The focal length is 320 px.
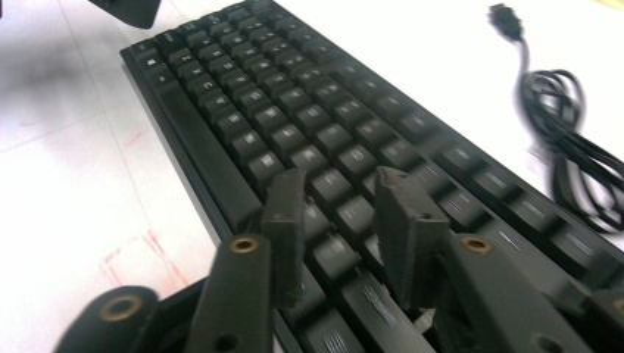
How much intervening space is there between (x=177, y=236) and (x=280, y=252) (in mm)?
102

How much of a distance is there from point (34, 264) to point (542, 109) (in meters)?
0.286

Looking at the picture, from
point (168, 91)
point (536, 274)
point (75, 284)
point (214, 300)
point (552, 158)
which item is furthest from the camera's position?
point (168, 91)

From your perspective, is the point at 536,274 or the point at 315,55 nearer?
the point at 536,274

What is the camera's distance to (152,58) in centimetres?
22.1

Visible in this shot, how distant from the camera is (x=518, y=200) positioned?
0.136 metres

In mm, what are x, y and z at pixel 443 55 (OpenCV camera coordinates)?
(99, -91, 239)

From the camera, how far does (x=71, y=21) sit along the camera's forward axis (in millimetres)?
294

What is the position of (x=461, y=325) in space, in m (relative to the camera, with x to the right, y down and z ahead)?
(0.030, 0.030, 0.064)

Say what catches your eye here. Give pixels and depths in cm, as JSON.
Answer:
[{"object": "plug", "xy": [505, 15], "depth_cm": 25.5}]

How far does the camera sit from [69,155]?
19.5cm

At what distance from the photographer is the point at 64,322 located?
0.136m

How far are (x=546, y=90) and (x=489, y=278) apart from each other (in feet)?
0.649

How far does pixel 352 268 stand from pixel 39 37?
338 mm

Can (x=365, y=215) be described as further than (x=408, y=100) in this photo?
No

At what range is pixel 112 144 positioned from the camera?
0.198 metres

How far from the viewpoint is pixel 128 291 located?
6.2 centimetres

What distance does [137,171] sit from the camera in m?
0.185
